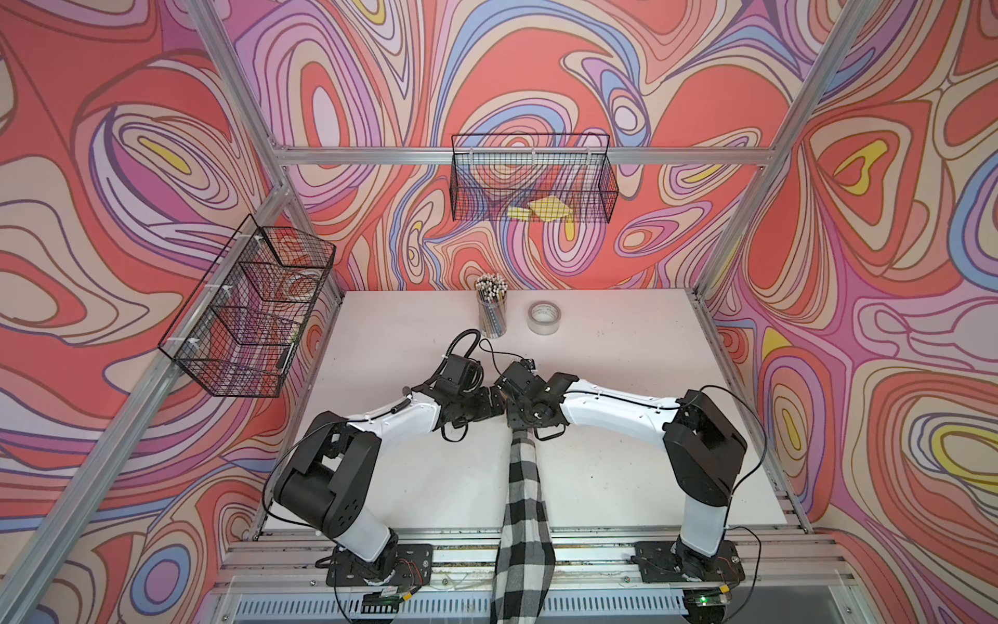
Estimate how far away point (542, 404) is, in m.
0.64
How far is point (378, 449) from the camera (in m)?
0.47
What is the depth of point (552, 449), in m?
0.91
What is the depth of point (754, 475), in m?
0.51
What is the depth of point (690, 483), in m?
0.50
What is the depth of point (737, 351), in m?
1.10
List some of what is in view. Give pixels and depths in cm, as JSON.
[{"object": "metal pencil cup", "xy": [491, 288], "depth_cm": 98.5}]
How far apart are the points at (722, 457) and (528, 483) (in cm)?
41.2
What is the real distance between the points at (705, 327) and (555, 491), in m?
0.70
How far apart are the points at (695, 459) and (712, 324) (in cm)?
87.7
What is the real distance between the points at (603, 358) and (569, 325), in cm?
14.0
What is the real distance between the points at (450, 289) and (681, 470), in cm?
92.6
